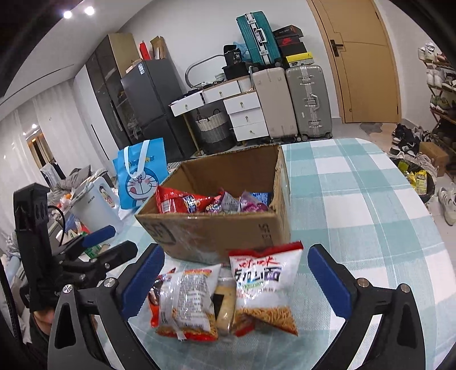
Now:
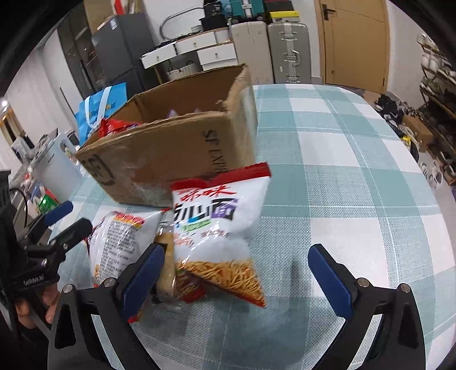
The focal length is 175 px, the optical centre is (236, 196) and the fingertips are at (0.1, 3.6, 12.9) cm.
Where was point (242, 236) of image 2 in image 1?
[284, 291]
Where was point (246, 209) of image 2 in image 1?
[287, 273]
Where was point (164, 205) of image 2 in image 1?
[216, 264]
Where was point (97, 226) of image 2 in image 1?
[168, 278]
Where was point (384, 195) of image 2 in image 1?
[392, 245]
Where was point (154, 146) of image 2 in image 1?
[217, 227]
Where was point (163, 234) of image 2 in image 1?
[219, 288]
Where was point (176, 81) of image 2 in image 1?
[219, 155]
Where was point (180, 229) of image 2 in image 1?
[242, 287]
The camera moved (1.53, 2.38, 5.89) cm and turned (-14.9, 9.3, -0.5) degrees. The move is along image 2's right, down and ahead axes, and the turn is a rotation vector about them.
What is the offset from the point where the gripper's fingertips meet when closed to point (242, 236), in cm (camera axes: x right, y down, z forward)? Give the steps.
In image 1: (284, 291)
Lens distortion: too large to triangulate
Depth by eye ≈ 10.5 cm
Right of the camera = (x − centre x) × depth ÷ focal length = (242 − 236) × 10.5 ÷ 175 = 0.4 cm
Down from the camera = (y − centre y) × depth ÷ focal length = (236 − 196) × 10.5 ÷ 175 = 2.4 cm
From the fingertips = (right, down, depth) − fingertips = (0.4, 2.4, 10.5) − (0.1, 3.6, 12.9) = (0.3, -1.2, -2.4) cm
Between the fingers? maybe
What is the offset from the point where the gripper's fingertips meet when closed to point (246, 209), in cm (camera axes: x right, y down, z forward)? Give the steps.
In image 1: (287, 273)
Lens distortion: too large to triangulate
Depth by eye ≈ 11.1 cm
Right of the camera = (x − centre x) × depth ÷ focal length = (246 − 236) × 11.1 ÷ 175 = 0.6 cm
Down from the camera = (y − centre y) × depth ÷ focal length = (209 − 196) × 11.1 ÷ 175 = 0.8 cm
From the fingertips = (right, down, depth) − fingertips = (0.6, 0.8, 11.1) − (0.1, 3.6, 12.9) = (0.5, -2.8, -1.8) cm
Between the fingers? no
